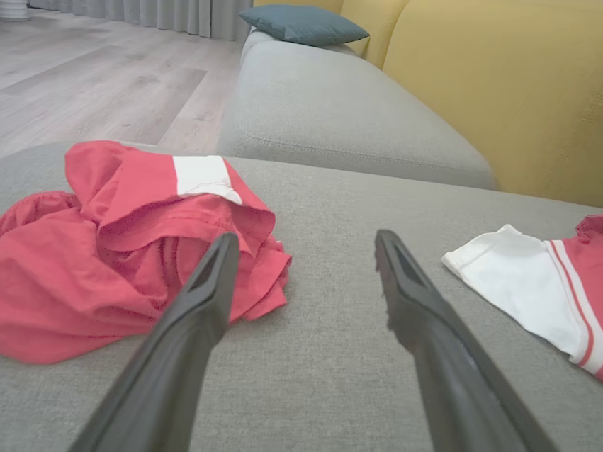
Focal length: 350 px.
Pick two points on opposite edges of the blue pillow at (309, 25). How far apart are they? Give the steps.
Actual size ≈ 62.9 cm
Opposite edges: (241, 13), (367, 36)
Size in the image = √((367 − 241)² + (36 − 13)²) = 128 px
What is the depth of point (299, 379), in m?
0.199
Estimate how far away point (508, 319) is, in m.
0.263
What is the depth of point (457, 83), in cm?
95.4
